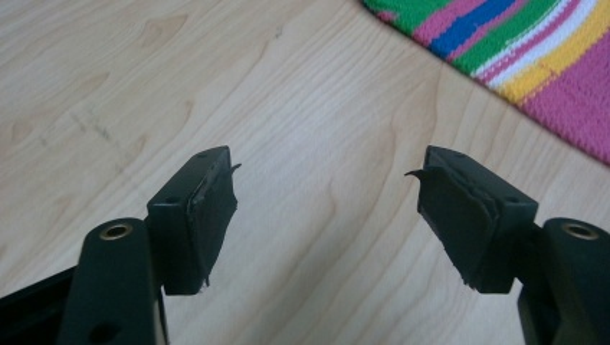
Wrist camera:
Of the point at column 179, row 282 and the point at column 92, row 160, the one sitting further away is the point at column 92, row 160.
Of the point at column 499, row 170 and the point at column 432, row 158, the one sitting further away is the point at column 499, row 170.
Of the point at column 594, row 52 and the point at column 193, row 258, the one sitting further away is the point at column 594, row 52.
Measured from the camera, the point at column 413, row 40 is 20.4 cm away.
